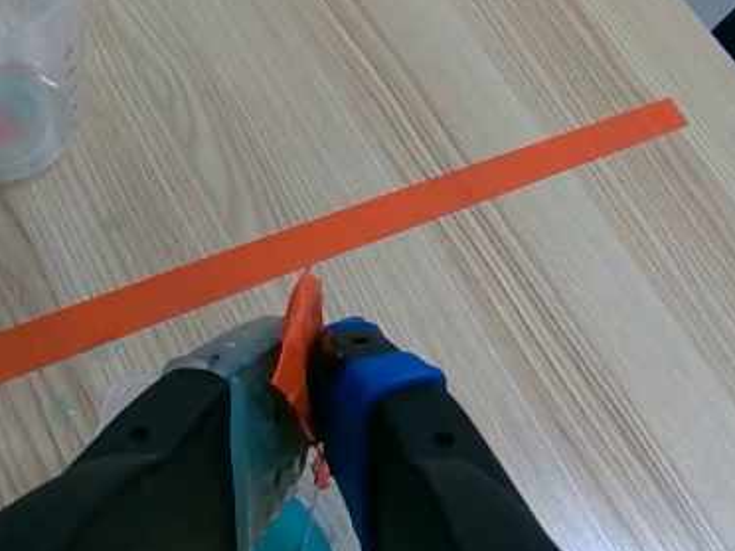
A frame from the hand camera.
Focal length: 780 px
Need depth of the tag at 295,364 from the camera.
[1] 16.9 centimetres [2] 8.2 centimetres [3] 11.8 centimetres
[3]
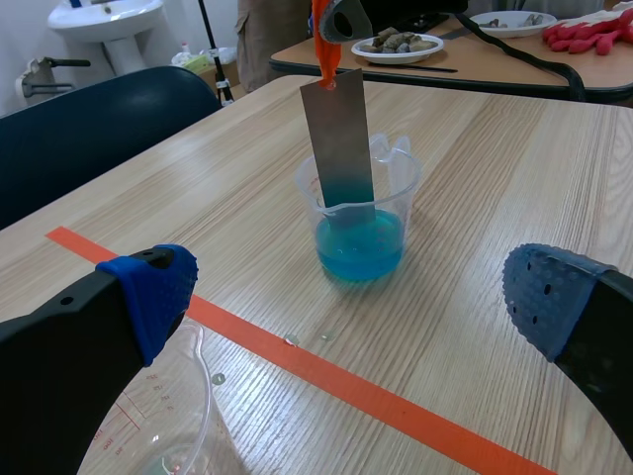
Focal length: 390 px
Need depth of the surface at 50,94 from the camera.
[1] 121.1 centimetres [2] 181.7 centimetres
[2]
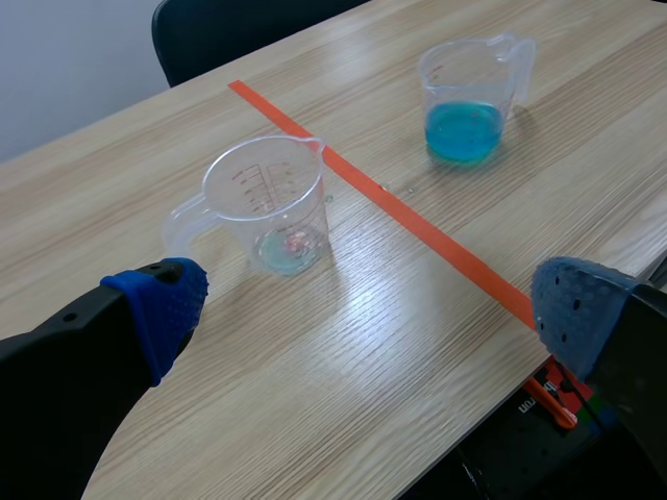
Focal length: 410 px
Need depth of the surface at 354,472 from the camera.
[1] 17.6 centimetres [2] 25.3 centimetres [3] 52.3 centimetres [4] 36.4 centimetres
[2]
